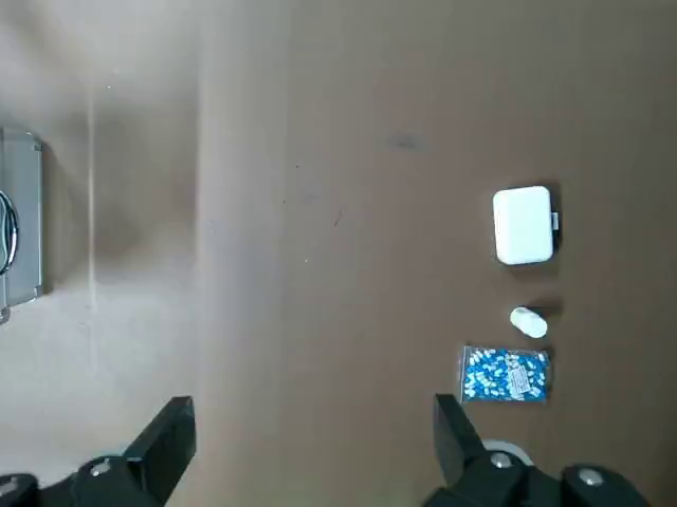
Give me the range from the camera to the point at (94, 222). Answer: The z-distance from the camera to the point at (94, 222) is 62.2 centimeters.
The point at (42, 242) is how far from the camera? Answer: The camera is separated from the point at (42, 242) by 62.6 centimeters.
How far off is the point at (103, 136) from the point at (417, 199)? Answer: The direct distance between the point at (417, 199) and the point at (103, 136) works out to 47.7 centimeters.
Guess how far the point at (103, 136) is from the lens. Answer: Relative to the camera, the point at (103, 136) sits at a depth of 60.5 centimeters.
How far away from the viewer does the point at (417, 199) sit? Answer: The image puts the point at (417, 199) at a depth of 61.0 centimeters.
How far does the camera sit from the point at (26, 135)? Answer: Seen from the camera, the point at (26, 135) lies at a depth of 58.0 centimeters.
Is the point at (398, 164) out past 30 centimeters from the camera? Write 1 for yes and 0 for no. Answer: 1
